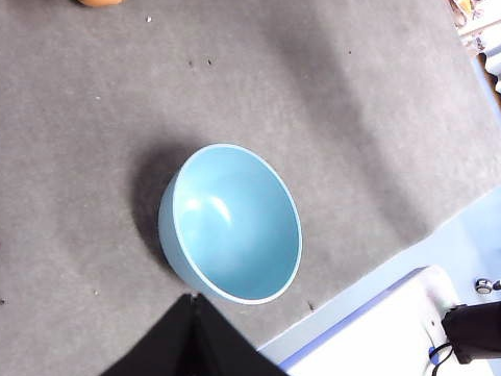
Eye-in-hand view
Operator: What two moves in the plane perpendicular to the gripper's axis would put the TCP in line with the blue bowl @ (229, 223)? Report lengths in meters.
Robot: 0.030 meters right / 0.075 meters down
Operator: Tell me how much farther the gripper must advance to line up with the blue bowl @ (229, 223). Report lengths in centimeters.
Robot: ~26.4 centimeters
